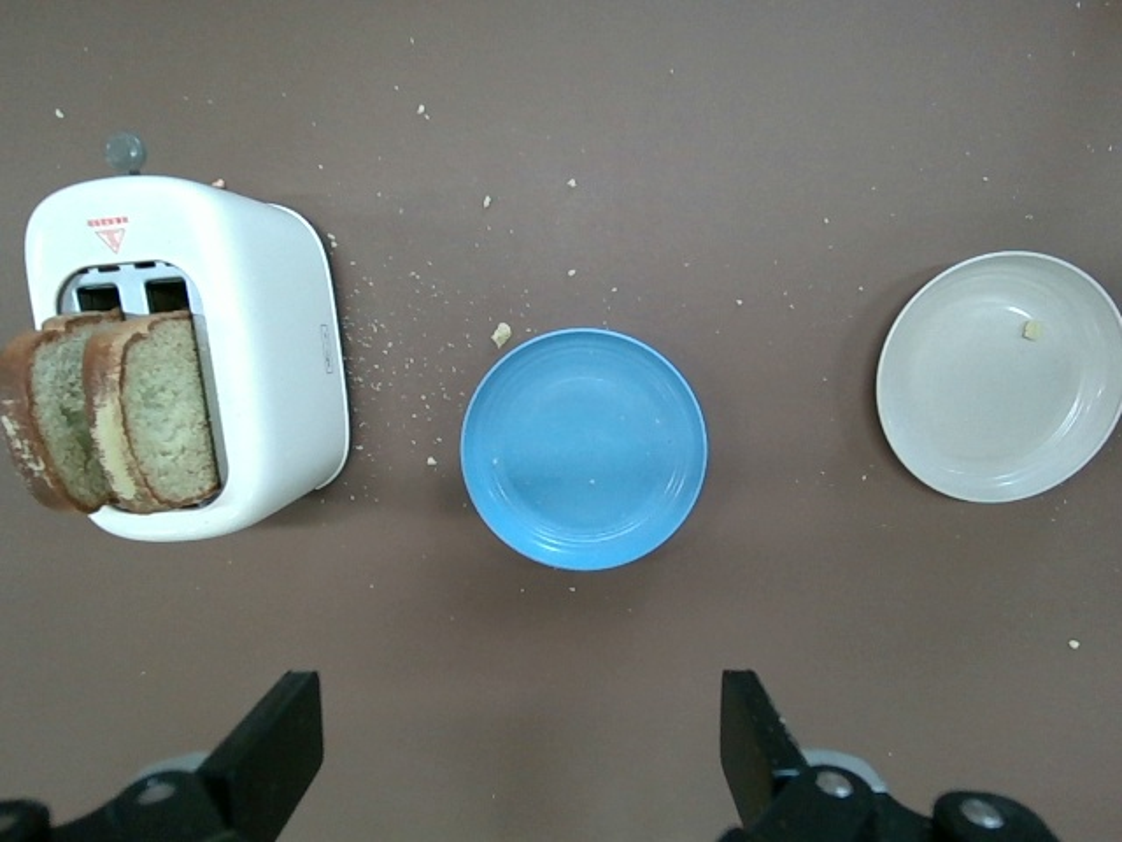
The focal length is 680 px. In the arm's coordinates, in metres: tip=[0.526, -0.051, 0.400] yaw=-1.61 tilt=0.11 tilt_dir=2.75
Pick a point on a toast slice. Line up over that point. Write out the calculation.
Toast slice: pixel (146, 399)
Spot straight below the gripper: (572, 411)
Offset right in the image ≈ -0.220 m
Offset up in the image ≈ 0.043 m
Image right, in the arm's axes = (cos(yaw), sin(yaw)) = (cos(-1.61), sin(-1.61)) = (-0.039, -0.999)
Image up, in the arm's axes = (-sin(yaw), cos(yaw)) = (0.999, -0.039)
Move = offset right × image right + offset up × image up = -0.220 × (-0.039, -0.999) + 0.043 × (0.999, -0.039) = (0.052, 0.218) m
Goal = tip + move = (0.526, -0.051) + (0.052, 0.218) = (0.578, 0.167) m
Distance to move = √(0.052² + 0.218²) = 0.224 m
Lined up before moving (within 0.02 m)? 0.224 ≥ 0.02, so no
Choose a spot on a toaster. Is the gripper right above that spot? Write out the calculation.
Toaster: pixel (137, 244)
Spot straight below the gripper: (572, 411)
Offset right in the image ≈ -0.247 m
Offset up in the image ≈ 0.127 m
Image right, in the arm's axes = (cos(yaw), sin(yaw)) = (cos(-1.61), sin(-1.61)) = (-0.039, -0.999)
Image up, in the arm's axes = (-sin(yaw), cos(yaw)) = (0.999, -0.039)
Move = offset right × image right + offset up × image up = -0.247 × (-0.039, -0.999) + 0.127 × (0.999, -0.039) = (0.137, 0.242) m
Goal = tip + move = (0.526, -0.051) + (0.137, 0.242) = (0.663, 0.191) m
Distance to move = √(0.137² + 0.242²) = 0.278 m
Lined up (within 0.02 m)? 0.278 ≥ 0.02, so no
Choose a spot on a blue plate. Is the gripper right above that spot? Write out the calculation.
Blue plate: pixel (582, 446)
Spot straight below the gripper: (572, 411)
Offset right in the image ≈ 0.008 m
Offset up in the image ≈ -0.029 m
Image right, in the arm's axes = (cos(yaw), sin(yaw)) = (cos(-1.61), sin(-1.61)) = (-0.039, -0.999)
Image up, in the arm's axes = (-sin(yaw), cos(yaw)) = (0.999, -0.039)
Move = offset right × image right + offset up × image up = 0.008 × (-0.039, -0.999) + (-0.029) × (0.999, -0.039) = (-0.029, -0.007) m
Goal = tip + move = (0.526, -0.051) + (-0.029, -0.007) = (0.497, -0.058) m
Distance to move = √((-0.029)² + (-0.007)²) = 0.030 m
Lined up (within 0.02 m)? 0.030 ≥ 0.02, so no
